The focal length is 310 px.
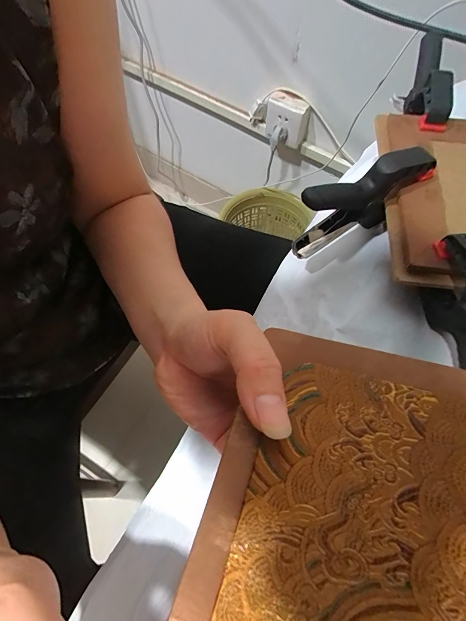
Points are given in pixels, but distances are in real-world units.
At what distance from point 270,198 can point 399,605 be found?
3.003 ft

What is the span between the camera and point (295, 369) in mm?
148

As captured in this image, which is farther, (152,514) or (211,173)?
(211,173)

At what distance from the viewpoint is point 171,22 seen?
28.93 inches

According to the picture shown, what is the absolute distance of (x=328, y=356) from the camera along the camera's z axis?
149mm

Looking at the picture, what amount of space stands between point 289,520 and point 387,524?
0.115 ft

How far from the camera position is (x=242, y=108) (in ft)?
2.543

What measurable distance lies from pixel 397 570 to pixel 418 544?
11mm

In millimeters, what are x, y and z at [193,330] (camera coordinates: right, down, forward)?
(-22, 11, 177)

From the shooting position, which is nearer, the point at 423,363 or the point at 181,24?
the point at 423,363

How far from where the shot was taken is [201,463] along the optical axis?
0.726 ft

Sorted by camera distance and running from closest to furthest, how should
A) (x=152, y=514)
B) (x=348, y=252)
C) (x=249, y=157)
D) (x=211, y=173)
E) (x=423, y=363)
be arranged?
(x=423, y=363)
(x=152, y=514)
(x=348, y=252)
(x=249, y=157)
(x=211, y=173)

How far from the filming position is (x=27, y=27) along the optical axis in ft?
0.540

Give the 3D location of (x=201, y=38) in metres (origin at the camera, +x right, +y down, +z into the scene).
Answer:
(-0.074, -0.628, 0.726)

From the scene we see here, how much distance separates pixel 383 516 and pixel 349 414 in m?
0.037

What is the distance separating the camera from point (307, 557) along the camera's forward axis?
0.373ft

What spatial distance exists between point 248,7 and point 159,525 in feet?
2.862

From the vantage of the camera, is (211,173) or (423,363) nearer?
(423,363)

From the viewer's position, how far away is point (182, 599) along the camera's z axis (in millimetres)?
116

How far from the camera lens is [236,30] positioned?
2.213 ft

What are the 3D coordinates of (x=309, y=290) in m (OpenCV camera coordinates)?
(0.064, -0.016, 0.262)

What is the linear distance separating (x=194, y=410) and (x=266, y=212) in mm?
844

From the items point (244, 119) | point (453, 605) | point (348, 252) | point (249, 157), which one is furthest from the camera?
point (249, 157)
